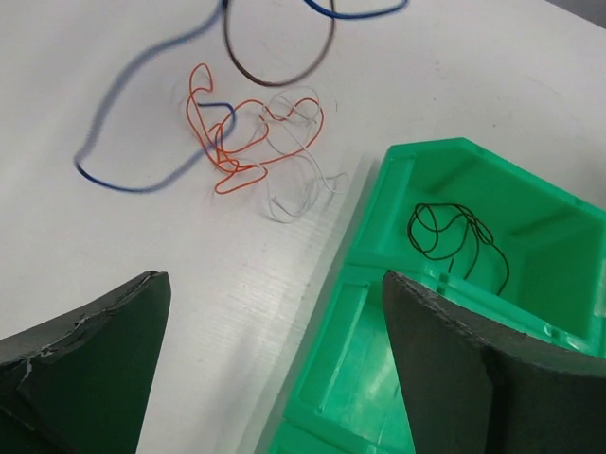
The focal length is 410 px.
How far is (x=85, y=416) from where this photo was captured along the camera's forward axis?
8.4cm

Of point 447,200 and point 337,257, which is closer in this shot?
point 337,257

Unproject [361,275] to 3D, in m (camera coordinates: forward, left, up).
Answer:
(0.304, -0.042, -0.036)

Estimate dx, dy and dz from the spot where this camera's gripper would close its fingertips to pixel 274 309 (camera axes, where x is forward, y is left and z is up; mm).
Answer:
(177, 13, -46)

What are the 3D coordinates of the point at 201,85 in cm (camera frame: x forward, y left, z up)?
(37.4, 9.4, 13.0)

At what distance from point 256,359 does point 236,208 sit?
0.123 metres

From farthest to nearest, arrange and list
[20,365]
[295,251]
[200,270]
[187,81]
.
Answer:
[187,81] → [295,251] → [200,270] → [20,365]

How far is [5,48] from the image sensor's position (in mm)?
340

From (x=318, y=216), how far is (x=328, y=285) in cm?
6.1

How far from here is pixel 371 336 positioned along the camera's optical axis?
1.098 ft

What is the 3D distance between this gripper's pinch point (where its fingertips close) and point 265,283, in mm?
185

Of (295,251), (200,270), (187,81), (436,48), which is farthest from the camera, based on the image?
(436,48)

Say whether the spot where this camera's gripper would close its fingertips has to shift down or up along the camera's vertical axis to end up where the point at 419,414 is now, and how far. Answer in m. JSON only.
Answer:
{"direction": "down", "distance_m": 0.031}

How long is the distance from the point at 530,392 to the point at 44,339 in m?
0.089

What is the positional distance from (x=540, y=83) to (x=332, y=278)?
34.9 centimetres

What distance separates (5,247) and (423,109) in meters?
0.395

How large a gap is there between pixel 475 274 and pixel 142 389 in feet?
1.076

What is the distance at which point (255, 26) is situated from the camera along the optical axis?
41.1cm

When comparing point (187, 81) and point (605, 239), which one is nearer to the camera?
point (605, 239)

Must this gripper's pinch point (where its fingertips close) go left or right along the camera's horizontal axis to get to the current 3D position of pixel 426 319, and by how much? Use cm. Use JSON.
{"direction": "right", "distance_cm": 4.2}

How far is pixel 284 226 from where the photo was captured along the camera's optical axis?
350mm

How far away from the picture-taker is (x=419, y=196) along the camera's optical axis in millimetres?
387

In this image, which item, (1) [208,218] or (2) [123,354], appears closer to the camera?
(2) [123,354]

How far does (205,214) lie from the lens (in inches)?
13.27

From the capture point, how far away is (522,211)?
0.360 metres

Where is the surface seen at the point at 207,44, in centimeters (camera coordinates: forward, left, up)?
(39.0, 9.2, 17.5)

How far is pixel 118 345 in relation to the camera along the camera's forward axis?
3.97 inches
